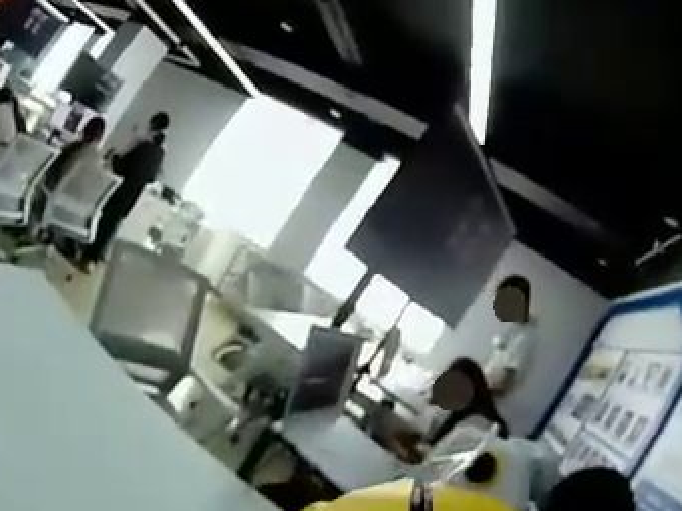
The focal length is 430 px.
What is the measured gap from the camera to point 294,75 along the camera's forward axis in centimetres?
438.4

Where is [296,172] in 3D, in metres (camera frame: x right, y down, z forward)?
(-0.552, -1.002, 5.082)

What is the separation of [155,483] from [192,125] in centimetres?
555.5

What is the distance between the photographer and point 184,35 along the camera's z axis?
5.115 m

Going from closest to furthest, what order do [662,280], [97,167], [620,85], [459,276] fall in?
[459,276], [620,85], [97,167], [662,280]

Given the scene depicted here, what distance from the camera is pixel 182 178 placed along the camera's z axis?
207.84 inches

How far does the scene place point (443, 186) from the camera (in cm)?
84.0

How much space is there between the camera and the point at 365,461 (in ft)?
3.046

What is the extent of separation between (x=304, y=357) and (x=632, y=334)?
123.85 inches

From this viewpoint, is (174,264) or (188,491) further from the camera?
(174,264)

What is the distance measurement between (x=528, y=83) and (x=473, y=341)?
256.9 centimetres

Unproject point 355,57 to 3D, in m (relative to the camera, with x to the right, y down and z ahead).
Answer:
(0.065, -1.820, 3.629)

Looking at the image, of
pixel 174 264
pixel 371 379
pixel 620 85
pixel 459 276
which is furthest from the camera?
pixel 620 85

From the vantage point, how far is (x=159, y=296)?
4.583ft

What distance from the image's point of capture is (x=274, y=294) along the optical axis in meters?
4.087

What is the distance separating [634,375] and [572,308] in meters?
1.688

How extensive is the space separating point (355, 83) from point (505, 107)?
1671 mm

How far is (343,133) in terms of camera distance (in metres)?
5.084

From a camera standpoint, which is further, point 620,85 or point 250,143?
point 250,143

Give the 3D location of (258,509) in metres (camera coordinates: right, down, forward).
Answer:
(-0.177, 0.470, 0.693)

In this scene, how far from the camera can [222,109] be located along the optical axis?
17.711 feet

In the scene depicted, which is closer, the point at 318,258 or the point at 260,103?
the point at 318,258

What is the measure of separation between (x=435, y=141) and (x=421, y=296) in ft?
1.272
